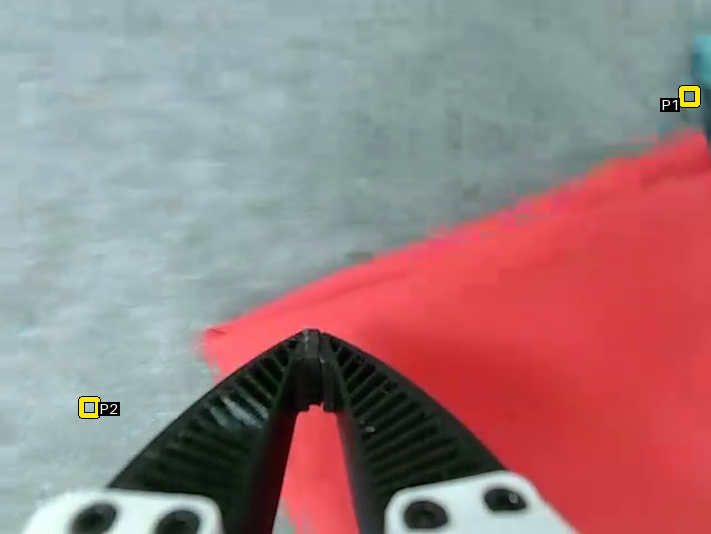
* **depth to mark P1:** 16 cm.
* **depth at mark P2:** 17 cm.
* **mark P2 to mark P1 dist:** 22 cm.
